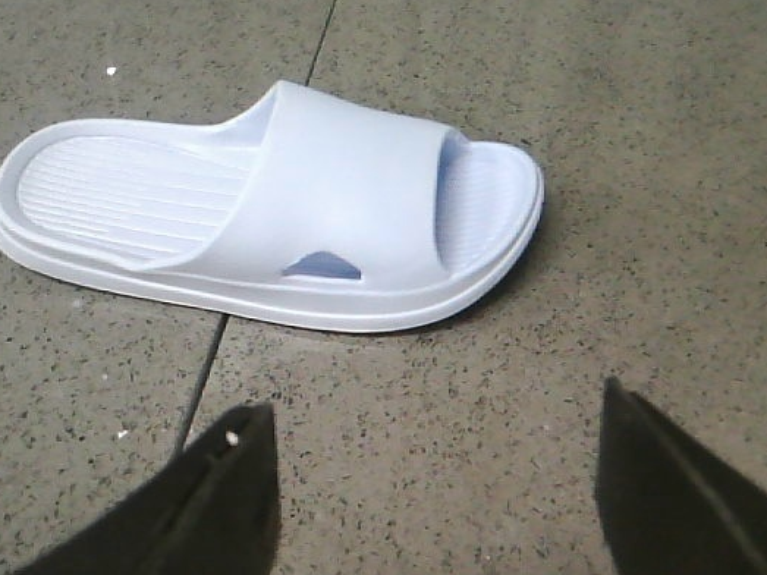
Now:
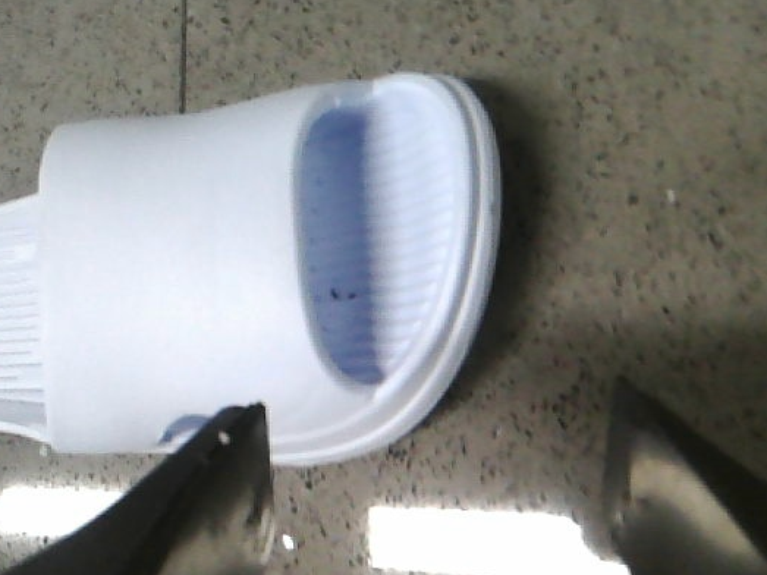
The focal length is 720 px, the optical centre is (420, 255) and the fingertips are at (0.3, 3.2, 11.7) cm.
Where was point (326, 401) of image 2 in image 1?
[422, 268]
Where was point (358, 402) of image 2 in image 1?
[441, 276]
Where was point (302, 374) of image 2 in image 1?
[417, 246]
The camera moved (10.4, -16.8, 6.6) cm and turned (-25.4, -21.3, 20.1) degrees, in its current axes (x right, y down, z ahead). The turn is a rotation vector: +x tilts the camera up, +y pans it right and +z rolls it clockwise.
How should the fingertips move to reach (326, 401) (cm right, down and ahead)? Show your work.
Match in image 1: (422, 268)
Lens distortion: small
Corrected for the turn = (422, 268) rotated by (25.4, 21.3, -20.1) degrees = (658, -136)
Parallax in y = -136 − 401 = -537 px
Pixels from centre = -136 − 255 = -391 px
Depth = (focal length × move down − pixels from centre × move ahead) ÷ parallax = (720 × (-16.8) − (-391) × 6.6) ÷ (-537) = (-12096 − (-2580.6)) ÷ (-537) = -9515.4 ÷ (-537) = 17.7 cm
Right of the camera = (x − centre x) × depth ÷ focal length = (326 − 420) × 17.7 ÷ 720 = -2.3 cm
Down from the camera = (y − centre y) × depth ÷ focal length = (401 − 255) × 17.7 ÷ 720 = 3.6 cm
Offset = (right, down, depth) − fingertips = (-2.3, 3.6, 17.7) − (0.3, 3.2, 11.7) = (-2.6, 0.4, 6.0) cm
Between the fingers? no
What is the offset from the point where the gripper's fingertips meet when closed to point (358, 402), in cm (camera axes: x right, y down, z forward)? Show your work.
Match in image 1: (441, 276)
Lens distortion: small
Corrected for the turn = (441, 276) rotated by (25.4, 21.3, -20.1) degrees = (684, -137)
Parallax in y = -137 − 402 = -539 px
Pixels from centre = -137 − 255 = -392 px
Depth = (focal length × move down − pixels from centre × move ahead) ÷ parallax = (720 × (-16.8) − (-392) × 6.6) ÷ (-539) = (-12096 − (-2587.2)) ÷ (-539) = -9508.8 ÷ (-539) = 17.6 cm
Right of the camera = (x − centre x) × depth ÷ focal length = (358 − 420) × 17.6 ÷ 720 = -1.5 cm
Down from the camera = (y − centre y) × depth ÷ focal length = (402 − 255) × 17.6 ÷ 720 = 3.6 cm
Offset = (right, down, depth) − fingertips = (-1.5, 3.6, 17.6) − (0.3, 3.2, 11.7) = (-1.8, 0.4, 5.9) cm
Between the fingers? no
